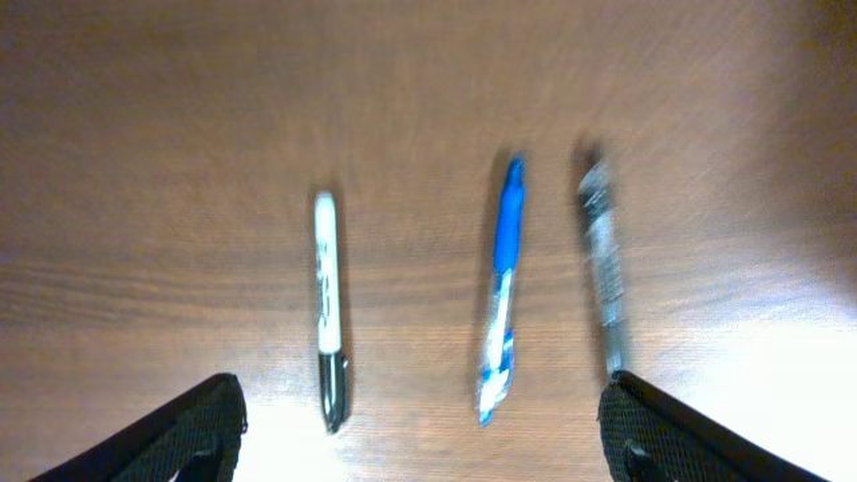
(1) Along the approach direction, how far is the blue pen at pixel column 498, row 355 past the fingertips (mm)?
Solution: 112 mm.
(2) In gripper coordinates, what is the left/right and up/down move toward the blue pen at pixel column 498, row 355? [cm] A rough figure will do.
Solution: Right by 4 cm, down by 9 cm.
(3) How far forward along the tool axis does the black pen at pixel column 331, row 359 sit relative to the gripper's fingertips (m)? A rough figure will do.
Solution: 0.11 m.
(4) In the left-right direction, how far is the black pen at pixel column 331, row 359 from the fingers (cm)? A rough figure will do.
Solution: Left by 5 cm.
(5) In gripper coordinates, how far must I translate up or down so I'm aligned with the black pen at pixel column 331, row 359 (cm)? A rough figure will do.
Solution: Down by 9 cm.
